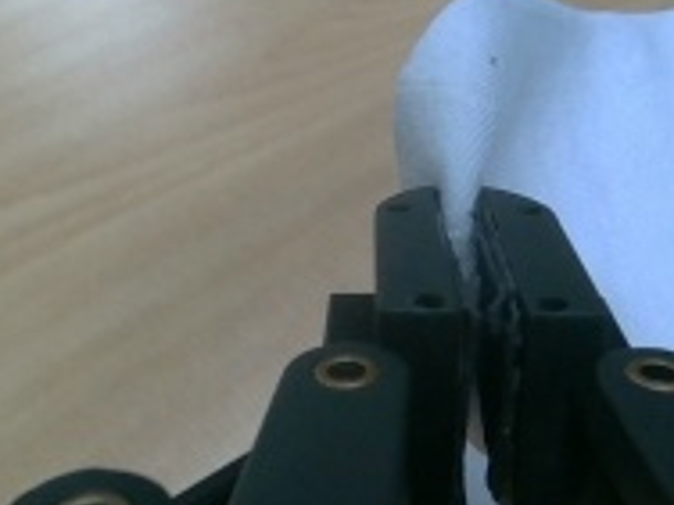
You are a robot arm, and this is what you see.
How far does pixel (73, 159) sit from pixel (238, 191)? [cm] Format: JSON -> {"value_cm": 4.9}
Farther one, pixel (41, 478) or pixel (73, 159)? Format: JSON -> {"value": "pixel (73, 159)"}
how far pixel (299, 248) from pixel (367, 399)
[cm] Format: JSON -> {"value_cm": 13.6}
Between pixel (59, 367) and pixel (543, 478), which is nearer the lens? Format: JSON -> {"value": "pixel (543, 478)"}
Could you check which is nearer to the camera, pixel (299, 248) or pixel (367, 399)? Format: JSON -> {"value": "pixel (367, 399)"}
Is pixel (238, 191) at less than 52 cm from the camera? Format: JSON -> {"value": true}
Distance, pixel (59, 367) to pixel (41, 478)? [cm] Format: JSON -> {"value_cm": 2.7}
